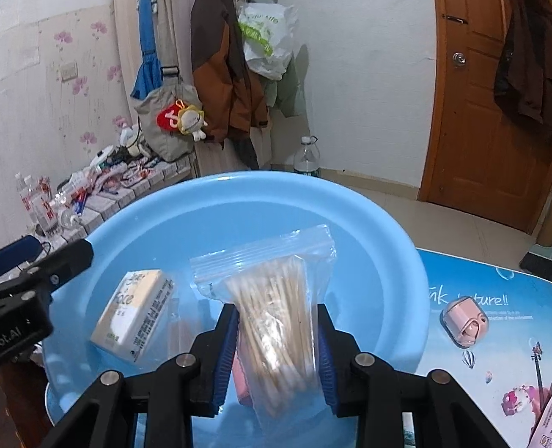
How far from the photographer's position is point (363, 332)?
0.136 meters

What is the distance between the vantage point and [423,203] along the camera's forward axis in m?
1.323

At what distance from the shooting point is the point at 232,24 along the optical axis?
701 mm

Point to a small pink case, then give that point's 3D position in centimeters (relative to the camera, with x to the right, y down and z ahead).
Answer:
(462,325), at (15.0, 7.8, 15.6)

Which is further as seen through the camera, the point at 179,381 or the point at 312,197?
the point at 312,197

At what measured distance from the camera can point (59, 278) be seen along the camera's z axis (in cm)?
9.1

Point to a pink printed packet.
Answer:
(551, 430)

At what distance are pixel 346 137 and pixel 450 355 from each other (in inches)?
53.84

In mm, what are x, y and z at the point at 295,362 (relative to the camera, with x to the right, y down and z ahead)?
(8, 56, 94)

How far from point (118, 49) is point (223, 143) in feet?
2.332

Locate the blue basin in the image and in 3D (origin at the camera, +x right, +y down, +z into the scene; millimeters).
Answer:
[399,249], at (73, 14, 140)

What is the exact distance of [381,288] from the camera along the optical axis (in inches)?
5.58

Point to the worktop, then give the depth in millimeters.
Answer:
(484, 291), 202 millimeters

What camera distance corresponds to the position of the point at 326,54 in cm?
112.8

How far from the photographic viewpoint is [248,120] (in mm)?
966

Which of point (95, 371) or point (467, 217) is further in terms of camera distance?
point (467, 217)

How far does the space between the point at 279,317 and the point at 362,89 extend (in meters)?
1.371

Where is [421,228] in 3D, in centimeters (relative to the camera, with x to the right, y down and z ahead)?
(72.8, 0.9, 114.7)

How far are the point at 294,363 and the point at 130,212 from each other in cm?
18.8

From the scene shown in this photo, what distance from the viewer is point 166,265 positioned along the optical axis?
0.224 meters

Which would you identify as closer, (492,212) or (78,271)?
(78,271)
